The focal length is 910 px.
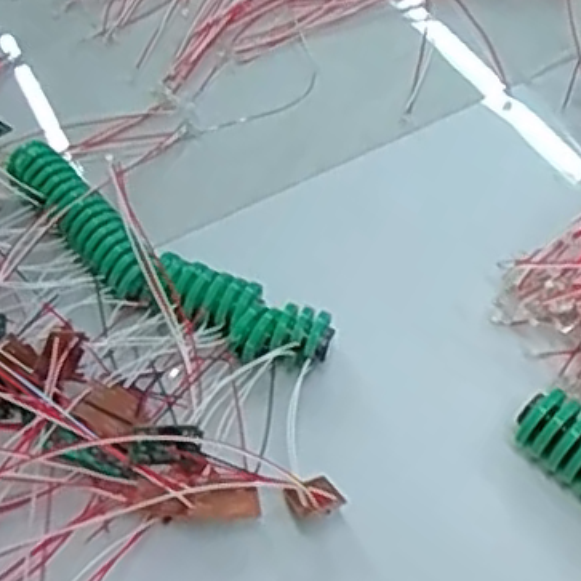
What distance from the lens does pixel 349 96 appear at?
50.5 centimetres

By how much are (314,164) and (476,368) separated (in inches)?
5.50

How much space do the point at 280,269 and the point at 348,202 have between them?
54 millimetres

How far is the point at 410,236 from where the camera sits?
1.490 ft

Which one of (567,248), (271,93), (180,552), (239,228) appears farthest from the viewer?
(271,93)

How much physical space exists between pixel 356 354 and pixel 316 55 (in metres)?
0.199

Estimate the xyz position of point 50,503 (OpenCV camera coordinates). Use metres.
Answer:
(-0.098, 0.086, 0.375)

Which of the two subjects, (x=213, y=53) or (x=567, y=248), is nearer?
(x=567, y=248)

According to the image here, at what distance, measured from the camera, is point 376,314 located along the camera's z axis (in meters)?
0.429

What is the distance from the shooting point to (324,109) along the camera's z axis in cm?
50.0

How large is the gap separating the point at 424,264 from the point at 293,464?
0.409 feet

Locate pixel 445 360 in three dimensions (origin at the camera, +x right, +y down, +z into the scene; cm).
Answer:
(7.0, 3.1, 41.7)

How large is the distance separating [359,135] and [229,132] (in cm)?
7.1

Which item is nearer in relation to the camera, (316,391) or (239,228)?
(316,391)

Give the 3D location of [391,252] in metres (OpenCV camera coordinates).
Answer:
(0.049, -0.019, 0.449)

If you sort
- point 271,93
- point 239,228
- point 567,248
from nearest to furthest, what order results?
point 567,248, point 239,228, point 271,93

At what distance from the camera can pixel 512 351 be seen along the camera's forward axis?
1.371 feet

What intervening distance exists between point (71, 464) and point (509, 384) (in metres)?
0.191

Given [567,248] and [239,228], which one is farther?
[239,228]

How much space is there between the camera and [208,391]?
1.249ft

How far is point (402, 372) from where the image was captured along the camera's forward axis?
0.414 metres

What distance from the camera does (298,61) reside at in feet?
1.715

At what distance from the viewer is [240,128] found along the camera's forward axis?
483mm
